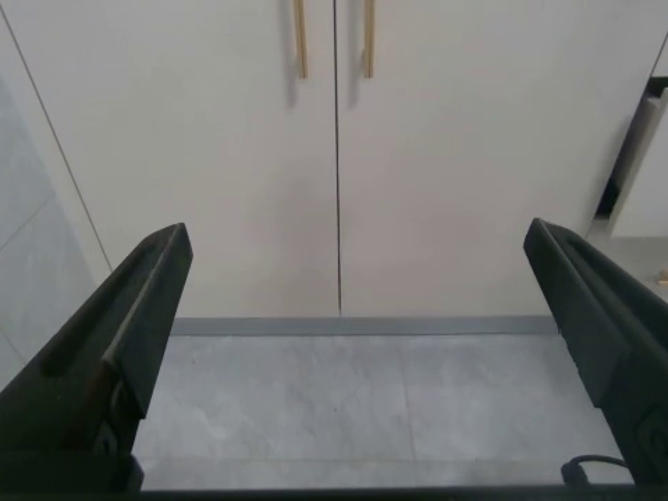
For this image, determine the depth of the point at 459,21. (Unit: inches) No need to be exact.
Its depth is about 20 in.
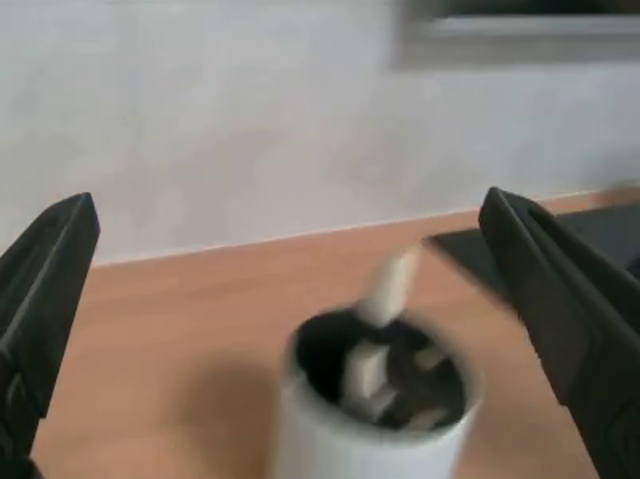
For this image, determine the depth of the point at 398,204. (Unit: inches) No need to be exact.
Its depth is about 38 in.
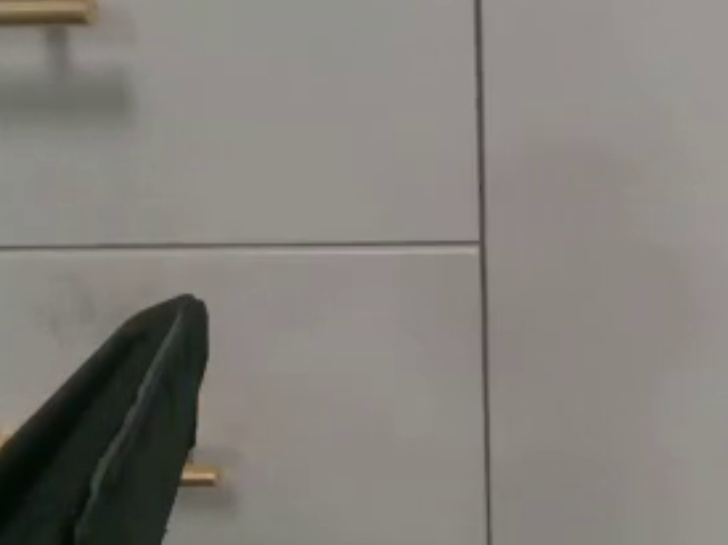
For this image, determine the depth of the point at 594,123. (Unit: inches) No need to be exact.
Its depth is about 13 in.
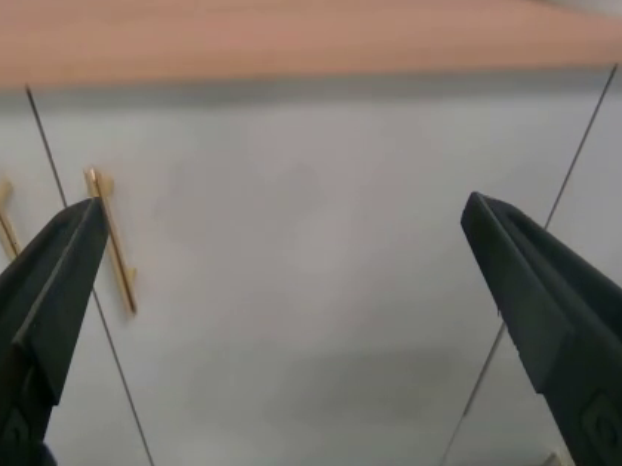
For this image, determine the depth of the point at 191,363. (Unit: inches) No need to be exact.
Its depth is about 19 in.
